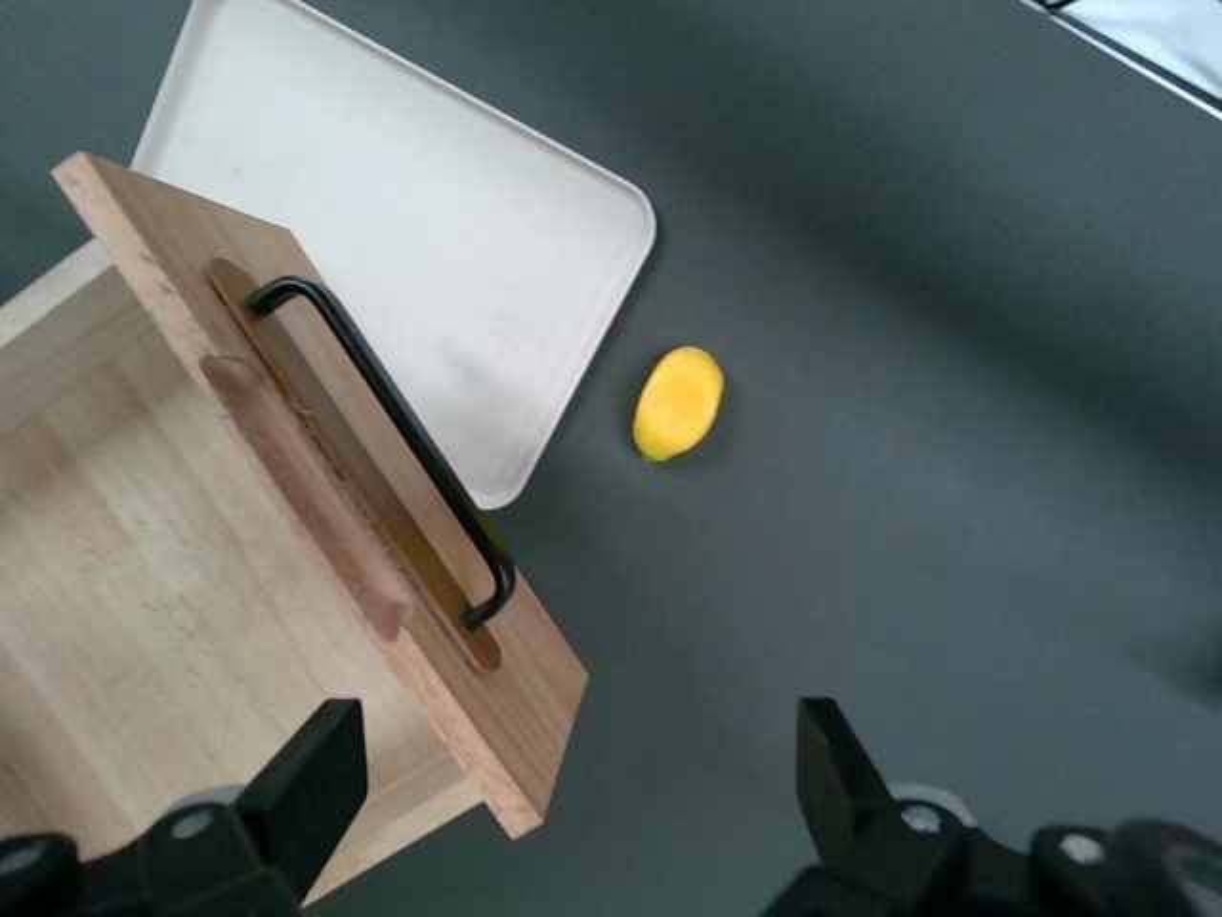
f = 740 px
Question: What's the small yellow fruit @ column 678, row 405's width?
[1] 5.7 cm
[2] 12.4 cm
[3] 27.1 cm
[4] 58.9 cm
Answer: [1]

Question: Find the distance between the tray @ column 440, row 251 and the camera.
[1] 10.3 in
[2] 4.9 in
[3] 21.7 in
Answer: [3]

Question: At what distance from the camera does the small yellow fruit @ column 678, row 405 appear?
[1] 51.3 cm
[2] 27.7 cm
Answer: [1]

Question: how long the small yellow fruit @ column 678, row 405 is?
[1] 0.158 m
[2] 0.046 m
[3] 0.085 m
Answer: [3]

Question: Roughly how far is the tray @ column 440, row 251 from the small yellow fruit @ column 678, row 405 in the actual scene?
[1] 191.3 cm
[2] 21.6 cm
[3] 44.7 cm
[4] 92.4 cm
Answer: [2]

